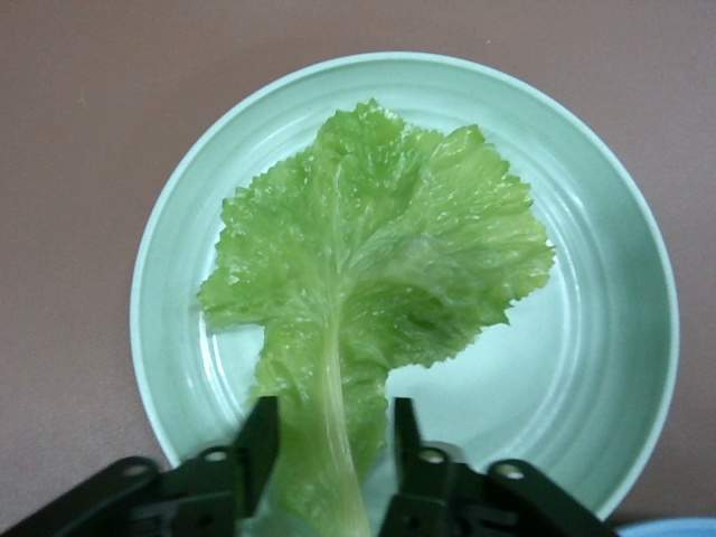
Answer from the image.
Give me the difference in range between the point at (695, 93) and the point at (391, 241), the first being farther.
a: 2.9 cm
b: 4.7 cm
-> b
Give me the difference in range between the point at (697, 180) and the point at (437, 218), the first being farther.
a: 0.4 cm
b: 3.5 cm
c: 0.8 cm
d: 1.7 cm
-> b
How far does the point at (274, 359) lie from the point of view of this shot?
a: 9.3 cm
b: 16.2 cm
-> b
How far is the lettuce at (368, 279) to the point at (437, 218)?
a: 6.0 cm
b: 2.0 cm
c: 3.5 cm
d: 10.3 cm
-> c
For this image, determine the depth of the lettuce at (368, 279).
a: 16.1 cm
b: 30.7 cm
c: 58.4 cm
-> a
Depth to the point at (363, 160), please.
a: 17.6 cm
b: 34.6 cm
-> a
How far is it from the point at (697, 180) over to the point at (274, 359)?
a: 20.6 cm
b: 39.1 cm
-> a
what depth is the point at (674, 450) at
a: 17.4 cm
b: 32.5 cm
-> a
